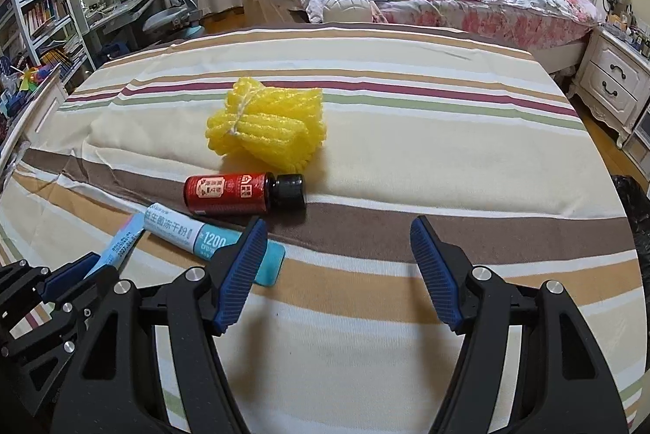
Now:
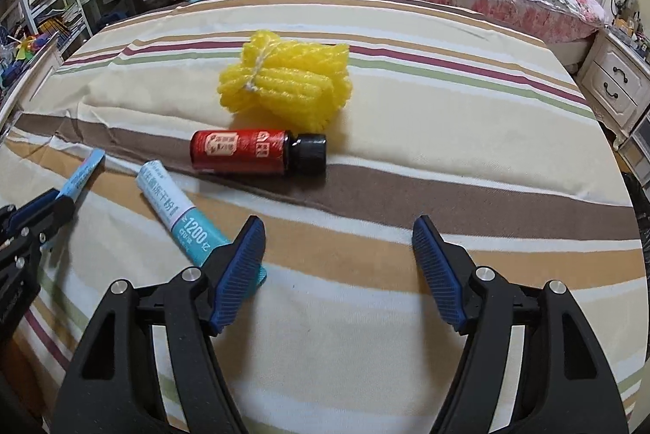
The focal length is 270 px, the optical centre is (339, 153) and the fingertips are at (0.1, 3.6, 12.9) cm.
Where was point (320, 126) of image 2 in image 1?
[300, 165]
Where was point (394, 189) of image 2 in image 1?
[371, 223]
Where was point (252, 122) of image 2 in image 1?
[238, 164]
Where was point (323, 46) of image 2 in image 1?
[299, 90]
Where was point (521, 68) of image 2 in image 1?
[505, 86]
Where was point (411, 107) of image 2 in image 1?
[390, 141]
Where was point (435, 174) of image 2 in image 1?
[411, 207]
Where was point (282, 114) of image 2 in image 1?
[263, 157]
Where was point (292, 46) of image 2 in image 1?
[270, 93]
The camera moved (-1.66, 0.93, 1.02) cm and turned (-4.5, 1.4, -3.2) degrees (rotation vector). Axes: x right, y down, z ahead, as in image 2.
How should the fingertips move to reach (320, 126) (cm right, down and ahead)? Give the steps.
In image 1: (300, 165)
Lens distortion: small
Corrected for the turn = (300, 165) rotated by (4.5, -1.4, 3.2) degrees = (293, 141)
Shift in x = 293 - 320 = -27 px
Pixels from centre = 293 - 339 = -46 px
Depth = (focal length × move right - pixels from centre × move ahead) / shift = (270 × (-1.66) - (-46) × 1.02) / (-27) = (-448.2 - (-46.92)) / (-27) = -401.28 / (-27) = 14.9 cm
Right of the camera = (x - centre x) × depth / focal length = (320 - 339) × 14.9 / 270 = -1.0 cm
Down from the camera = (y - centre y) × depth / focal length = (126 - 153) × 14.9 / 270 = -1.5 cm
Offset = (right, down, depth) - fingertips = (-1.0, -1.5, 14.9) - (0.1, 3.6, 12.9) = (-1.1, -5.1, 2.0) cm
Between the fingers? no
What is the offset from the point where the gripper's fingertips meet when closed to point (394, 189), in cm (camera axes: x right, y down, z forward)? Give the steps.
In image 1: (371, 223)
Lens distortion: small
Corrected for the turn = (371, 223) rotated by (4.5, -1.4, 3.2) degrees = (361, 202)
Shift in x = 361 - 394 = -33 px
Pixels from centre = 361 - 339 = 22 px
Depth = (focal length × move right - pixels from centre × move ahead) / shift = (270 × (-1.66) - 22 × 1.02) / (-33) = (-448.2 - 22.44) / (-33) = -470.64 / (-33) = 14.3 cm
Right of the camera = (x - centre x) × depth / focal length = (394 - 339) × 14.3 / 270 = 2.9 cm
Down from the camera = (y - centre y) × depth / focal length = (189 - 153) × 14.3 / 270 = 1.9 cm
Offset = (right, down, depth) - fingertips = (2.9, 1.9, 14.3) - (0.1, 3.6, 12.9) = (2.8, -1.7, 1.4) cm
Between the fingers? no
